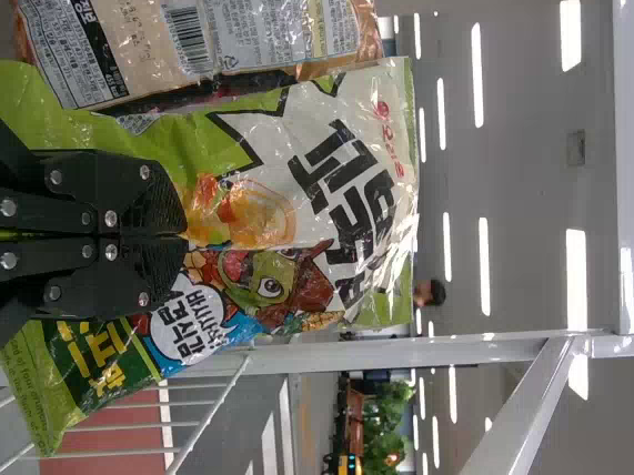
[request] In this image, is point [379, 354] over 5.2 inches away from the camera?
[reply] Yes
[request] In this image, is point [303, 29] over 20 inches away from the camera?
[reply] No
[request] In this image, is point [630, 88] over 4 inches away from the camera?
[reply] Yes
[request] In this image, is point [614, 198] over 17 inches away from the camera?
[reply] No
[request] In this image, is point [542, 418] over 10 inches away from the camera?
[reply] No
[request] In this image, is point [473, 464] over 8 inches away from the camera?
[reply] No
